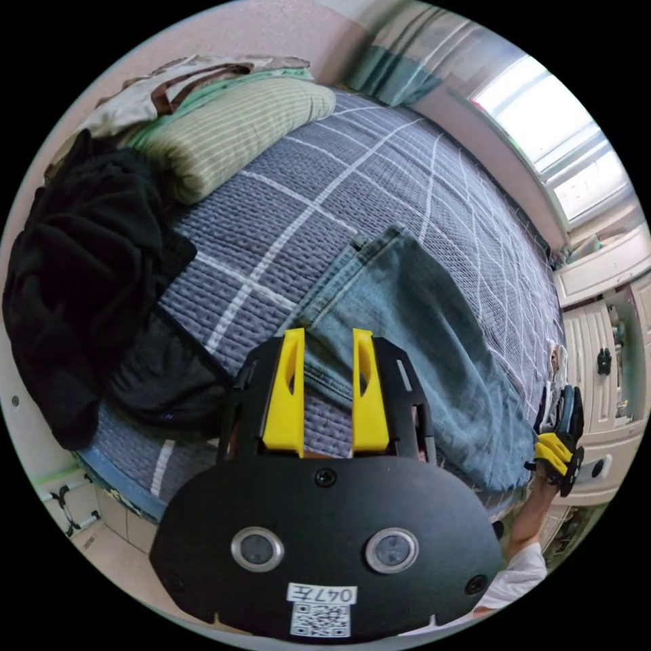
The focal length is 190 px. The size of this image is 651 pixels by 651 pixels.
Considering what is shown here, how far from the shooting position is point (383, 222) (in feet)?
0.875

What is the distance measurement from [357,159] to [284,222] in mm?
264

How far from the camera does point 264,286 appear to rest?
0.188 m

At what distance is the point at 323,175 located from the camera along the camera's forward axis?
25.5cm

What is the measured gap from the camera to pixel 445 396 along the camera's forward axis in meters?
0.240

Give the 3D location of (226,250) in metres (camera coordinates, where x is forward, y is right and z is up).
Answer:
(0.183, -0.110, 0.089)

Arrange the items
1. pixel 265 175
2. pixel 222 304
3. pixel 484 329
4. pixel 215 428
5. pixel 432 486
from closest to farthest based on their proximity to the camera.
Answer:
pixel 432 486
pixel 215 428
pixel 222 304
pixel 265 175
pixel 484 329

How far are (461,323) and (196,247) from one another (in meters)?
0.370

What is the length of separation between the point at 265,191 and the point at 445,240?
13.42 inches

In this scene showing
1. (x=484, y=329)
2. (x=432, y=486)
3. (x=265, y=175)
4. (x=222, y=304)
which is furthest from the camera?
(x=484, y=329)

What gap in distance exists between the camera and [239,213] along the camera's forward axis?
0.195 meters

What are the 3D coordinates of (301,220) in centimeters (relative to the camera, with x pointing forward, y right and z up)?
(22.2, -3.3, 14.3)

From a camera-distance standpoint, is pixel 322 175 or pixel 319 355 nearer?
pixel 319 355

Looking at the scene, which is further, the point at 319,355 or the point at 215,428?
the point at 319,355

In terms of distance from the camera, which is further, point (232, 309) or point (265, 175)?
point (265, 175)

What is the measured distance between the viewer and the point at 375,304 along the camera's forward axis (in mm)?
225

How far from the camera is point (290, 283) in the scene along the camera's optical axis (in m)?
0.198

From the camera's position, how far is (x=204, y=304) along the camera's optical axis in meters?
0.163

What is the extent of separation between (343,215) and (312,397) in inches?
9.59

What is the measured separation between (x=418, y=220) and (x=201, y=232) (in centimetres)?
35.7

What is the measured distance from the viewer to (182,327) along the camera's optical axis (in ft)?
0.484

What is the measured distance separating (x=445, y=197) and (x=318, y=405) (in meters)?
0.582

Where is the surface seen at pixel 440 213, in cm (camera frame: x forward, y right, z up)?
(34.4, 26.1, 27.1)
